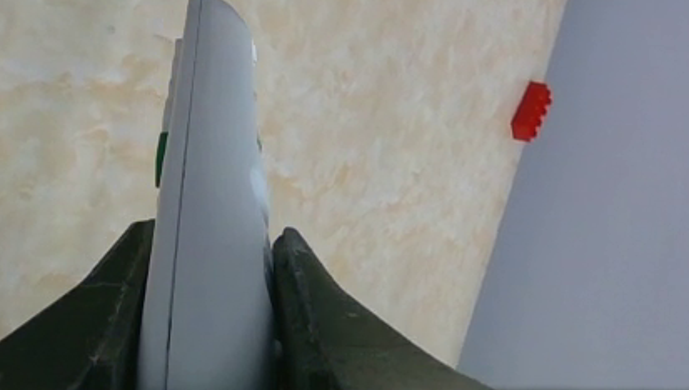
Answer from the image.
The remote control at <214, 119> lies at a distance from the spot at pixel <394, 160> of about 47.9 centimetres.
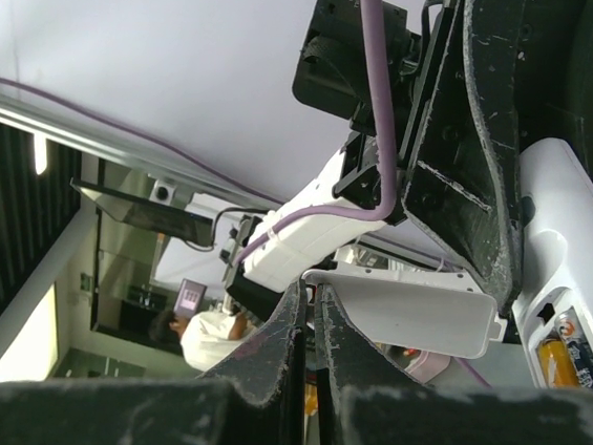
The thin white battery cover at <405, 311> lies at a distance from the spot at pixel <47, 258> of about 487.1 centimetres.
